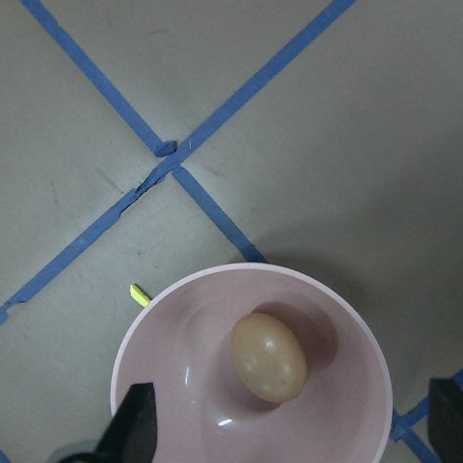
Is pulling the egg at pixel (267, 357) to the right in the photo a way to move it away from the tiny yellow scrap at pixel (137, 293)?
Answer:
yes
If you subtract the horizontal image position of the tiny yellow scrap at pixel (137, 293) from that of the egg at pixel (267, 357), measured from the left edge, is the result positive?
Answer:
yes
